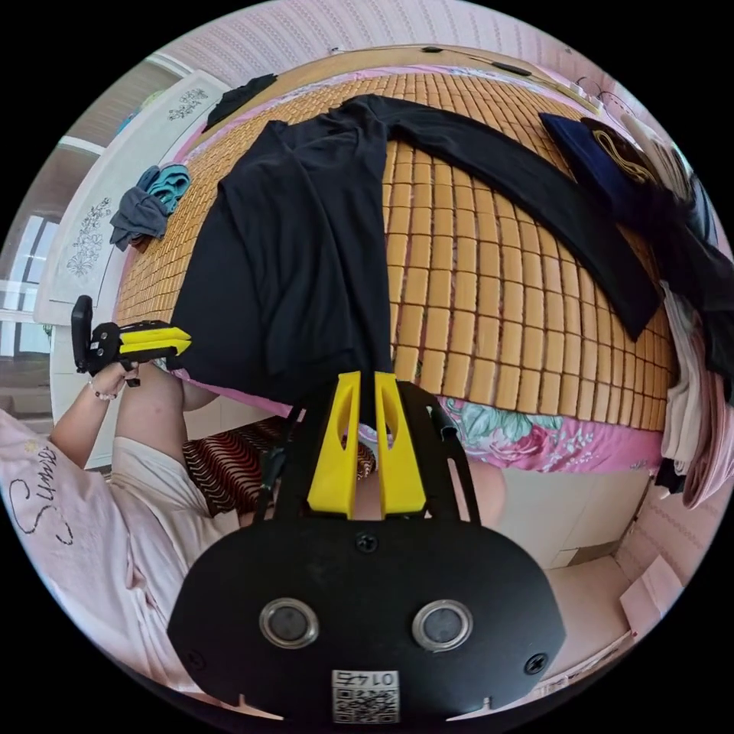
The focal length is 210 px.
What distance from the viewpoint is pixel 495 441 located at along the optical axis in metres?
0.170

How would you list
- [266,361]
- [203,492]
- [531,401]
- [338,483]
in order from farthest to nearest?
[203,492] → [266,361] → [531,401] → [338,483]

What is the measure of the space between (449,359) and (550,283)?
5.06 inches

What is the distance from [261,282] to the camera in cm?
21.2

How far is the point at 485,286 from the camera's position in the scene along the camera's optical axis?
163mm

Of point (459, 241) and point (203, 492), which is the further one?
point (203, 492)

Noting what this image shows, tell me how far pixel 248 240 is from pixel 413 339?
248 mm

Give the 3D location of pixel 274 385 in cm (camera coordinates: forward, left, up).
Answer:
(21.8, 10.1, -1.2)

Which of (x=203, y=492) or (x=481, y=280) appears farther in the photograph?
(x=203, y=492)

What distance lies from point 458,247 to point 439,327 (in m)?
0.082

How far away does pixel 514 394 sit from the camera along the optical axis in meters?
0.158

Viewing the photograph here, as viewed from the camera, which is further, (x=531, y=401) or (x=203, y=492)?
(x=203, y=492)

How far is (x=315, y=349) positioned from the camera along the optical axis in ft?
0.647

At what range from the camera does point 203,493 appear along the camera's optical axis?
0.269 metres

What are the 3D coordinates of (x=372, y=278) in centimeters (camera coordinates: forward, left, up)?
(18.2, -0.4, 8.7)

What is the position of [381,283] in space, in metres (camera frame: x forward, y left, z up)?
(0.180, -0.011, 0.081)

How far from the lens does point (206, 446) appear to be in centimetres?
32.5

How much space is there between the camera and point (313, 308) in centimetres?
19.6

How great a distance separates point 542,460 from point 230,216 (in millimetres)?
513

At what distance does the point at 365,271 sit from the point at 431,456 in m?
0.170

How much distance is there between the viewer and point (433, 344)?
17.6 cm

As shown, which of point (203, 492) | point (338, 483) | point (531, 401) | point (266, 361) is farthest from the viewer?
point (203, 492)

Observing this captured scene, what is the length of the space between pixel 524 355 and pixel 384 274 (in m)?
0.144
